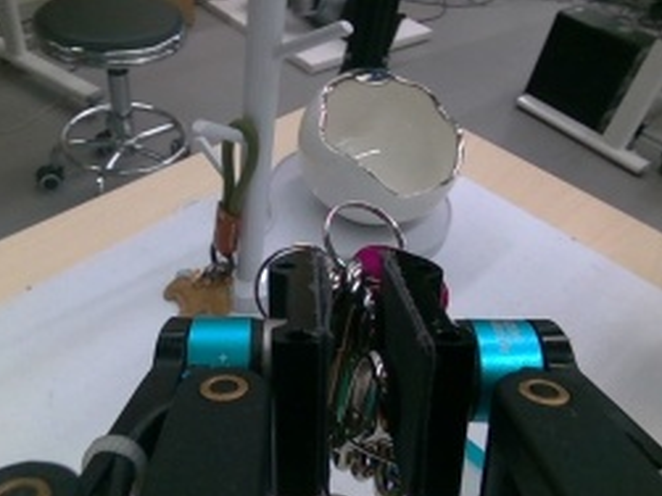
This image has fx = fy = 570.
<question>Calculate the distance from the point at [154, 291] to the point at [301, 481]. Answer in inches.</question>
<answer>14 inches</answer>
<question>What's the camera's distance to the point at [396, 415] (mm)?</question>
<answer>91 millimetres</answer>
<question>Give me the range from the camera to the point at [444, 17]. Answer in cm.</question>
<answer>279 centimetres</answer>
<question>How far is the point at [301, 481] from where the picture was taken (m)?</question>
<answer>0.08 metres</answer>
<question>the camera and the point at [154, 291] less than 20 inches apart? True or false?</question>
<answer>True</answer>
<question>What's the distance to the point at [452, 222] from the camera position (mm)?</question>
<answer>546 millimetres</answer>
